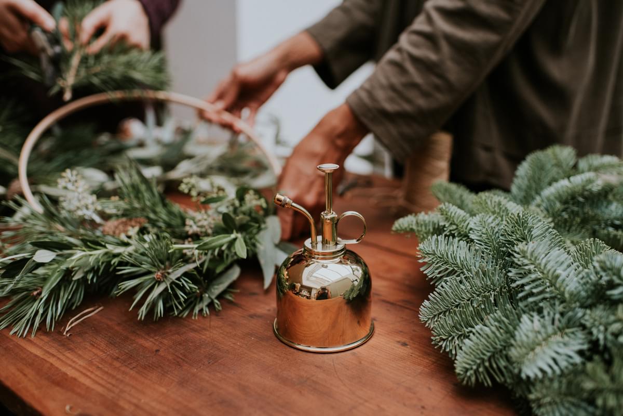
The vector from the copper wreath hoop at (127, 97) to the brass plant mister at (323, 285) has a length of 45.8 centimeters.
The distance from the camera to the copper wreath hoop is 82.5 centimeters.
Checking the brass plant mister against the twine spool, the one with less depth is the brass plant mister.
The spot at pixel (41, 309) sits 53.7 centimeters from the camera.
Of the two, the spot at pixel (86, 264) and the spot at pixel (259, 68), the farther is the spot at pixel (259, 68).
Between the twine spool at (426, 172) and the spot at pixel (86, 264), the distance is 42.1 centimeters.
